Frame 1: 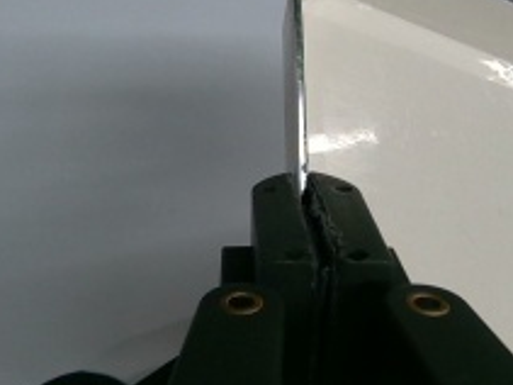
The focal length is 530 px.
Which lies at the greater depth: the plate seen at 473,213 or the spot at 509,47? The spot at 509,47 sits farther back.
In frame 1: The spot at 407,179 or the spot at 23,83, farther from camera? Looks like the spot at 23,83.
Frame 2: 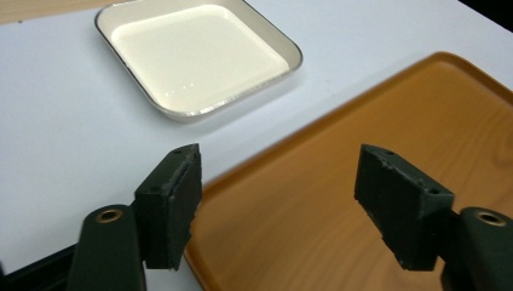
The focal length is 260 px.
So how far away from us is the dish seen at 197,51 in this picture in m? Around 0.257 meters.
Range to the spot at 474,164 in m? I'd say 0.237 meters.
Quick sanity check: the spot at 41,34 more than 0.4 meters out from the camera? No
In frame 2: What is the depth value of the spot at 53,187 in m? About 0.164 meters from the camera.
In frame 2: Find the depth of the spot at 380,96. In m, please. Maybe 0.264 meters.
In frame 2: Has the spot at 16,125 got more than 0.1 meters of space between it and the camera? Yes
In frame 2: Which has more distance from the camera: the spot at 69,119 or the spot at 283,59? The spot at 283,59 is the more distant one.
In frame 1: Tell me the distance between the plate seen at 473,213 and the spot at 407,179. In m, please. approx 0.030 meters
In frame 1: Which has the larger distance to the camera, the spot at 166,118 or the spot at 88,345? That's the spot at 166,118.
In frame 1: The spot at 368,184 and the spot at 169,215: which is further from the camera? The spot at 169,215, it's more distant.
